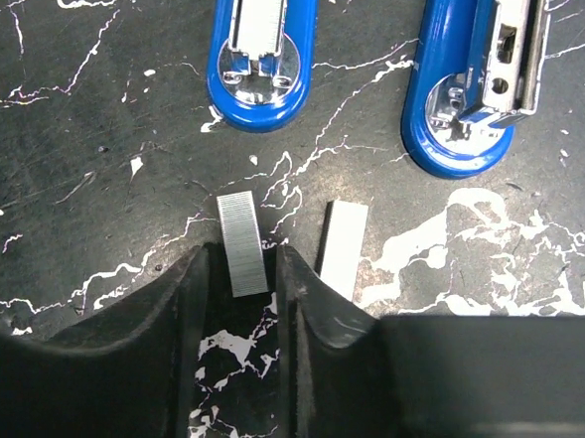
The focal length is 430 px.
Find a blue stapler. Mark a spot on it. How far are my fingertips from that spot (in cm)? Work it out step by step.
Where the fingertips would meet: at (239, 255), depth ≈ 14.9 cm
Blue stapler: at (473, 90), depth ≈ 12.9 cm
Ahead = object depth - fingertip depth = 12.9 - 14.9 = -2.0 cm
Right of the fingertips ≈ 7.1 cm
Down from the fingertips ≈ -5.2 cm
Distance = sqrt(ahead^2 + right^2 + down^2) = sqrt((-2.0)^2 + 7.1^2 + (-5.2)^2) = 9.0 cm
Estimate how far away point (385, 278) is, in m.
0.153
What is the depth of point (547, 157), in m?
0.154
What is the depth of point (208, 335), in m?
0.153
